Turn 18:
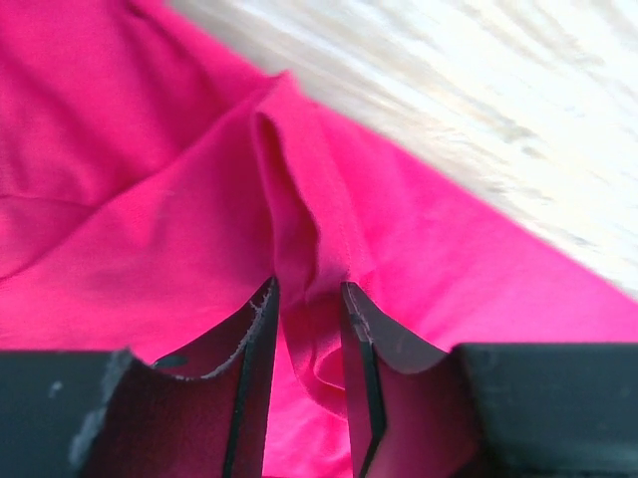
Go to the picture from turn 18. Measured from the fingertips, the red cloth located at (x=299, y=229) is 2.3 cm away.
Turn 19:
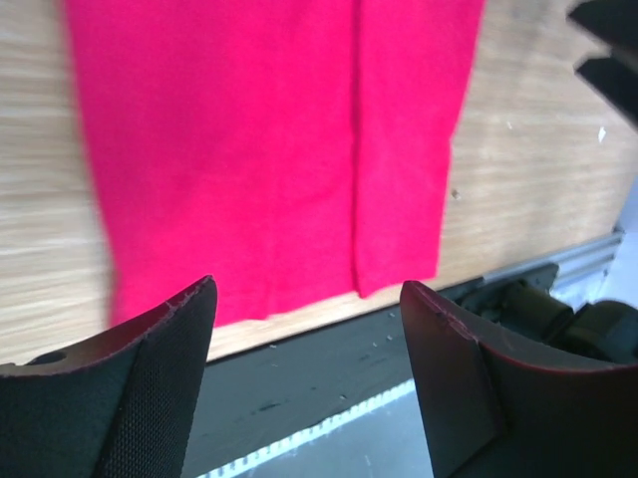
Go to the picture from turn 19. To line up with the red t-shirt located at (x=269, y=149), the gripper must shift left.
